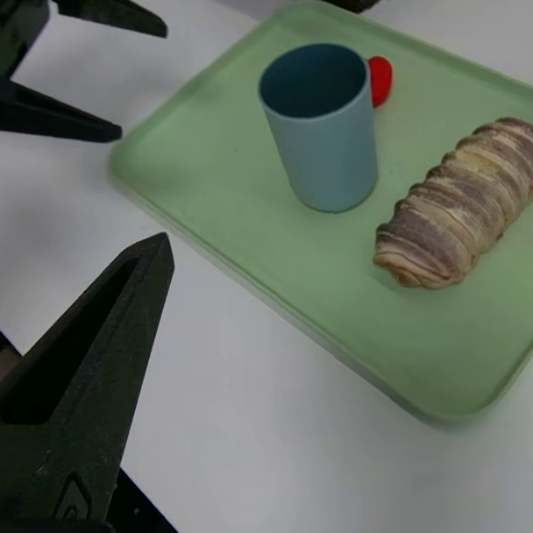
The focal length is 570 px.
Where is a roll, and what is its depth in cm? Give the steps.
Pixel: (465, 202)
Edges: (429, 171), (502, 237)
Apparent span = sqrt((502 - 429)^2 + (237 - 171)^2) = 98 px
Real span: about 6.7 cm
Distance from the camera = focal length * real span / apparent span = 570 * 6.7 / 98 = 39.0 cm
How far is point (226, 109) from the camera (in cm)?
50.8
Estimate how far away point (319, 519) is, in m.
0.33
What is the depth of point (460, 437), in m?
0.34
